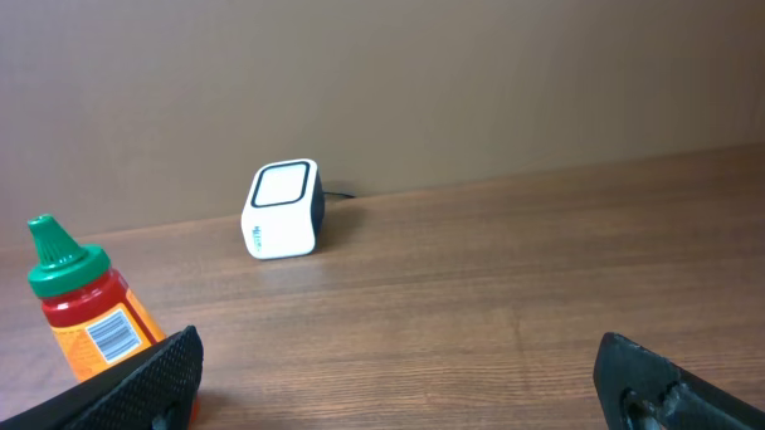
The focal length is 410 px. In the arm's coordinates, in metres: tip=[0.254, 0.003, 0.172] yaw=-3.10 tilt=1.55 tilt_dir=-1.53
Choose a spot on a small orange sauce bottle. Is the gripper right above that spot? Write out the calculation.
Small orange sauce bottle: at (87, 317)
Going straight down, the gripper lands: below the picture
Gap right in the picture ~ -0.127 m
Gap up in the picture ~ 0.052 m
Picture right, in the arm's axes = (cos(yaw), sin(yaw)) = (cos(-3.10), sin(-3.10)) = (-0.999, -0.042)
Picture up, in the arm's axes = (-sin(yaw), cos(yaw)) = (0.042, -0.999)
Move = gap right * picture right + gap up * picture up = -0.127 * (-0.999, -0.042) + 0.052 * (0.042, -0.999) = (0.129, -0.047) m
Goal = tip + move = (0.254, 0.003) + (0.129, -0.047) = (0.383, -0.044) m
Distance to move = sqrt(0.129**2 + (-0.047)**2) = 0.137 m
Lined up (within 0.02 m)? 0.137 >= 0.02, so no
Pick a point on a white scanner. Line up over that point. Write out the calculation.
White scanner: at (283, 210)
Going straight down, the gripper lands: below the picture
Gap right in the picture ~ -0.164 m
Gap up in the picture ~ 0.375 m
Picture right, in the arm's axes = (cos(yaw), sin(yaw)) = (cos(-3.10), sin(-3.10)) = (-0.999, -0.042)
Picture up, in the arm's axes = (-sin(yaw), cos(yaw)) = (0.042, -0.999)
Move = gap right * picture right + gap up * picture up = -0.164 * (-0.999, -0.042) + 0.375 * (0.042, -0.999) = (0.180, -0.368) m
Goal = tip + move = (0.254, 0.003) + (0.180, -0.368) = (0.434, -0.365) m
Distance to move = sqrt(0.180**2 + (-0.368)**2) = 0.410 m
Already lined up (within 0.02 m)? 0.410 >= 0.02, so no
